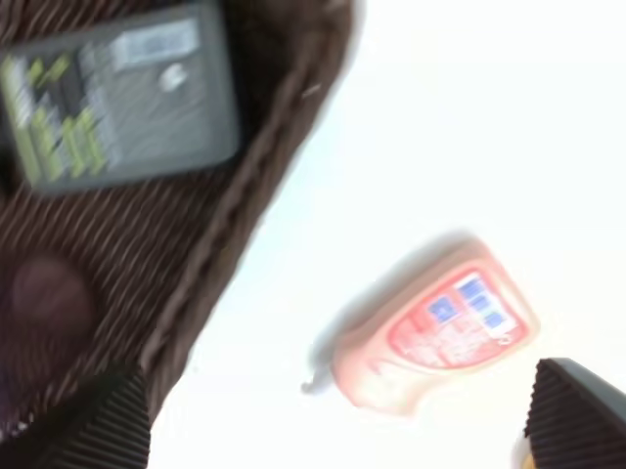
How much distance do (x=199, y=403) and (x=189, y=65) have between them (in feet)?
0.654

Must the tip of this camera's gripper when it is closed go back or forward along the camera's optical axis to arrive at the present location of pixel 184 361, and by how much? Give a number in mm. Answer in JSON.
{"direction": "forward", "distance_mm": 98}

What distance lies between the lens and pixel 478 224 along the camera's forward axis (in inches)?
11.41

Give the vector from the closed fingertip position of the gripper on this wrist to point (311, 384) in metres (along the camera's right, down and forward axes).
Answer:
(-0.007, 0.051, 0.206)

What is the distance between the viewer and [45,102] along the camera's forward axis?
0.800ft

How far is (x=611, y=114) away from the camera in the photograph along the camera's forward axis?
26.7cm

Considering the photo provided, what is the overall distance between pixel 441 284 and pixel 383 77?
0.101 m

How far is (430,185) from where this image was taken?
288 millimetres

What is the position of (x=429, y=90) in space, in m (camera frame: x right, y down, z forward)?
(0.052, -0.069, 0.276)

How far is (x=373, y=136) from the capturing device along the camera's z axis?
0.286m

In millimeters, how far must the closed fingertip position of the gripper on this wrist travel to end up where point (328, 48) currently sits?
122

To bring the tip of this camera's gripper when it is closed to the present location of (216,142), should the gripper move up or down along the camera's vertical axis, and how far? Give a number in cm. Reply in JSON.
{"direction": "up", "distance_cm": 6.9}

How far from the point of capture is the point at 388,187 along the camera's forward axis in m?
0.292

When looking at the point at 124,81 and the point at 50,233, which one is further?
the point at 50,233

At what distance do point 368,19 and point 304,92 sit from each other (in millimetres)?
87

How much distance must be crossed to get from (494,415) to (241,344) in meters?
0.141

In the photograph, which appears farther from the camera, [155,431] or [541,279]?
[155,431]

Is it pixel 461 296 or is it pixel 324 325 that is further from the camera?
pixel 324 325

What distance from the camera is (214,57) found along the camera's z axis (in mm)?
228

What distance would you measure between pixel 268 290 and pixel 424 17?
0.156 m

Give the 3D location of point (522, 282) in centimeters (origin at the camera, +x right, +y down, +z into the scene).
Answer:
(10.1, 2.2, 29.4)

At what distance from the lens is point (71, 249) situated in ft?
0.988

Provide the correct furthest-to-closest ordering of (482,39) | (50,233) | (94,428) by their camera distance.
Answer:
(50,233) > (482,39) > (94,428)

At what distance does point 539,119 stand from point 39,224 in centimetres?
24.7

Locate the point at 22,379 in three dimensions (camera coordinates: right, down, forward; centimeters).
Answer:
(-15.8, 7.5, 32.1)

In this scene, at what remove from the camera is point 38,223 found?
301mm

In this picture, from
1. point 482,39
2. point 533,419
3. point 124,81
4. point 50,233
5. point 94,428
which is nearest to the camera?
point 94,428
